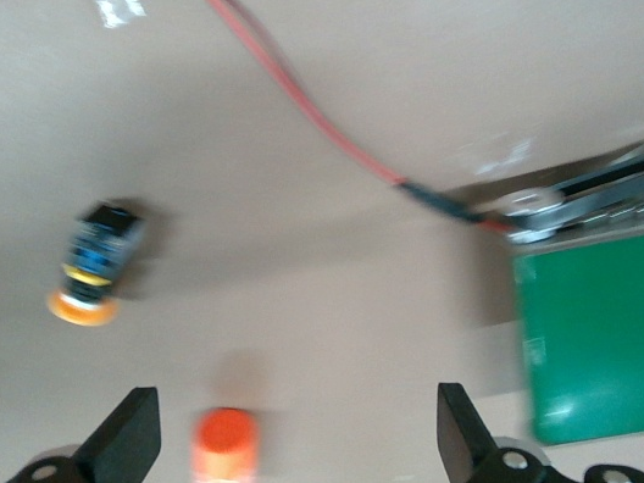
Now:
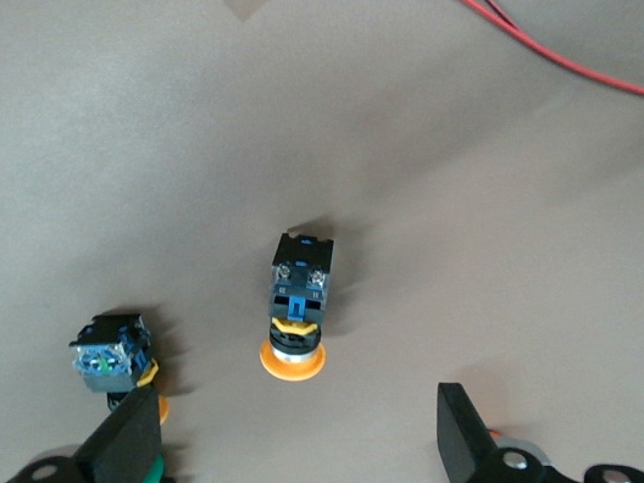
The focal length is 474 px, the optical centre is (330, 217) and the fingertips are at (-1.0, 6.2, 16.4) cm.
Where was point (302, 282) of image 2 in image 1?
[105, 243]
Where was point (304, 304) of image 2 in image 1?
[101, 260]
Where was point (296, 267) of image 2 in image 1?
[103, 230]
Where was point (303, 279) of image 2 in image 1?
[106, 241]
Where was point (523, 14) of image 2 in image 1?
[313, 87]
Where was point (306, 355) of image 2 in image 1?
[92, 305]
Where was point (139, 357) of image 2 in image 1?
out of view
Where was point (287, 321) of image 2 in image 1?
[82, 271]
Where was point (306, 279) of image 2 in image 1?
[109, 242]
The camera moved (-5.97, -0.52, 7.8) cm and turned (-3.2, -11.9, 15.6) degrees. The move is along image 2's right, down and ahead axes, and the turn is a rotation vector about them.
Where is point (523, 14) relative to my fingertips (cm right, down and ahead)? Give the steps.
In image 1: (313, 87)
Lens distortion: small
Corrected for the turn = (313, 87) rotated by (3.2, 11.9, -15.6) degrees = (372, 53)
Shift in x = 372 − 523 = -151 px
Pixels from centre = 372 − 330 = 42 px
Depth = (focal length × move right − pixels from centre × move ahead) / shift = (474 × (-5.97) − 42 × 7.8) / (-151) = (-2829.78 − 327.6) / (-151) = -3157.38 / (-151) = 20.9 cm
Right of the camera ≈ 8.6 cm
Down from the camera ≈ -9.1 cm
From the fingertips = (right, down, depth) − fingertips = (8.6, -9.1, 20.9) − (-1.0, 6.2, 16.4) = (9.6, -15.3, 4.5) cm
Between the fingers? no
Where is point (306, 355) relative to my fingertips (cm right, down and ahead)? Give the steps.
In image 1: (92, 305)
Lens distortion: small
Corrected for the turn = (92, 305) rotated by (3.2, 11.9, -15.6) degrees = (231, 316)
Shift in x = 231 − 306 = -75 px
Pixels from centre = 231 − 330 = -99 px
Depth = (focal length × move right − pixels from centre × move ahead) / shift = (474 × (-5.97) − (-99) × 7.8) / (-75) = (-2829.78 − (-772.2)) / (-75) = -2057.58 / (-75) = 27.4 cm
Right of the camera = (x − centre x) × depth / focal length = (306 − 330) × 27.4 / 474 = -1.4 cm
Down from the camera = (y − centre y) × depth / focal length = (355 − 217) × 27.4 / 474 = 8.0 cm
From the fingertips = (right, down, depth) − fingertips = (-1.4, 8.0, 27.4) − (-1.0, 6.2, 16.4) = (-0.4, 1.8, 11.0) cm
Between the fingers? no
